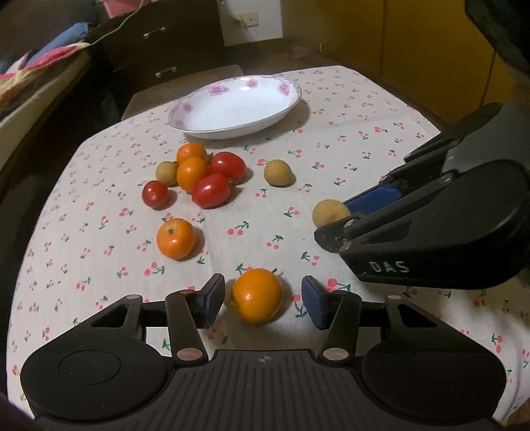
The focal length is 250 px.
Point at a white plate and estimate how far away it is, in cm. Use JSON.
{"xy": [185, 109], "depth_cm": 33.5}
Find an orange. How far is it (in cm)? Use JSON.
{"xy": [256, 294], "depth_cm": 13.7}
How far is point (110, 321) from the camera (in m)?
0.08
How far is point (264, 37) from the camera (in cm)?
120.5
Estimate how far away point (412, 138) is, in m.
0.27
